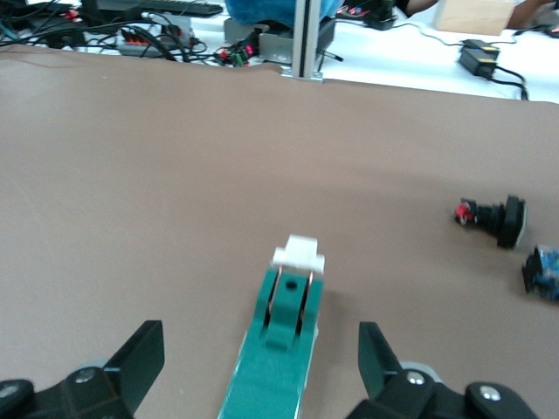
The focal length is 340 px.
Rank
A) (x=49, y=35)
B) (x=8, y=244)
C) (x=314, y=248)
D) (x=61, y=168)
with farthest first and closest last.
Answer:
1. (x=49, y=35)
2. (x=61, y=168)
3. (x=8, y=244)
4. (x=314, y=248)

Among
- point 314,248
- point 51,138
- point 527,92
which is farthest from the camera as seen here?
point 527,92

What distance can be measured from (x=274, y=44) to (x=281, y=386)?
2.325 feet

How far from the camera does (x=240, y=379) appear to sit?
0.653ft

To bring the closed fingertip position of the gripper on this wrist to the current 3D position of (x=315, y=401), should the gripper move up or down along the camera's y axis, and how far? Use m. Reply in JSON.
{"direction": "down", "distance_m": 0.060}

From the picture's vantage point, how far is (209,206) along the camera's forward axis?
362 millimetres

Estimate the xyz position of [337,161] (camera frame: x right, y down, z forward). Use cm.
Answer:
(7.2, -6.7, 44.1)

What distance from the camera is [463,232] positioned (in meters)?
0.350

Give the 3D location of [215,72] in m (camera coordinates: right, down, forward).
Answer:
(-0.131, -0.275, 0.661)

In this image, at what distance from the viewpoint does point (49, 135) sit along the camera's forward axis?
0.458m

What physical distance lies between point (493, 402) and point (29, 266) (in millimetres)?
341

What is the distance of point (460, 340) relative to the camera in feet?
0.848

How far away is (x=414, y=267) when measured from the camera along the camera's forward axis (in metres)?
0.312

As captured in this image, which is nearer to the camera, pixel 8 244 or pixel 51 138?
pixel 8 244

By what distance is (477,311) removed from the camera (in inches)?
10.97

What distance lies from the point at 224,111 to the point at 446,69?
573 millimetres

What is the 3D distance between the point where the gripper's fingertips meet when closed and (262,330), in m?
0.062

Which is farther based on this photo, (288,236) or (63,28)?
(63,28)

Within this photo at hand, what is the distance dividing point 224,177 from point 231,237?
10.2 cm

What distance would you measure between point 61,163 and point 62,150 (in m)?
0.033

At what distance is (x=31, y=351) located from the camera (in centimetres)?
23.6

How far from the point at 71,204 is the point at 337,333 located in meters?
0.299

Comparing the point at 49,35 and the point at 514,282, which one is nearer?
the point at 514,282

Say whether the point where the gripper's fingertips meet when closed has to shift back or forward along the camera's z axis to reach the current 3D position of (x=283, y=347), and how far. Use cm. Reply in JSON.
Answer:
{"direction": "forward", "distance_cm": 5.0}

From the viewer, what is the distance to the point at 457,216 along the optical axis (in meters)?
0.358

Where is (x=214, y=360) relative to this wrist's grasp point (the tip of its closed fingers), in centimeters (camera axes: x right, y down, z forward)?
(-3.7, 4.1, 7.3)

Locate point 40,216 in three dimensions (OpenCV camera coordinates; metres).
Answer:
(-0.244, 0.004, 0.338)
